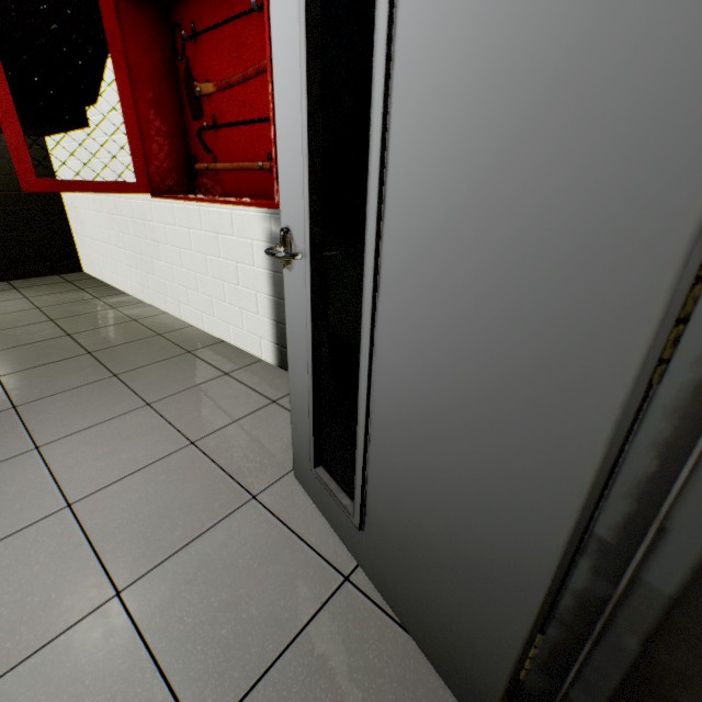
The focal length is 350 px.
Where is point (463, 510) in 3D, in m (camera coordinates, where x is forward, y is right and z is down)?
(0.70, 0.23, 0.32)

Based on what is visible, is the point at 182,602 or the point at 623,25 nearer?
the point at 623,25

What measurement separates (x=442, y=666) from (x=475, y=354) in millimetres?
846

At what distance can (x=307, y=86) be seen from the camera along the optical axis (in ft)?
2.65

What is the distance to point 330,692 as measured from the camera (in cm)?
89

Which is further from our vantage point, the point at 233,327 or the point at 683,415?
the point at 233,327

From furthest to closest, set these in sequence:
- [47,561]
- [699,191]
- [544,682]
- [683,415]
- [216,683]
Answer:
[47,561], [216,683], [544,682], [683,415], [699,191]

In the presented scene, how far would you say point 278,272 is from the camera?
7.07 feet

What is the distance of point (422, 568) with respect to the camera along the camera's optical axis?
868 mm

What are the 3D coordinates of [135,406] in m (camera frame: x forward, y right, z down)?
(1.99, -1.22, 0.31)

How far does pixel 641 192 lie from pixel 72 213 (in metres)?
5.77

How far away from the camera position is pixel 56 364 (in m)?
2.41

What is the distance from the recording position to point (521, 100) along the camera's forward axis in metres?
0.45

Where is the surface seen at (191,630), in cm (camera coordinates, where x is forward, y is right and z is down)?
(100, -45, 80)

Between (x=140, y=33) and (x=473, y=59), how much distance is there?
246cm

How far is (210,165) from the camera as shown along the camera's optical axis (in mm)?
2186

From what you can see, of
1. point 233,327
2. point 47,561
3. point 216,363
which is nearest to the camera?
point 47,561

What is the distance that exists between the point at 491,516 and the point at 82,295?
4637 millimetres

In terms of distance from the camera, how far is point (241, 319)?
2592mm

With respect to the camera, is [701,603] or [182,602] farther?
[182,602]

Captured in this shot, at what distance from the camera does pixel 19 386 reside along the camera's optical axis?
7.02 feet

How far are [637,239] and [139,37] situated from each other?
2.76 meters

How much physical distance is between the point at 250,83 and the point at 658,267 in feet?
6.95
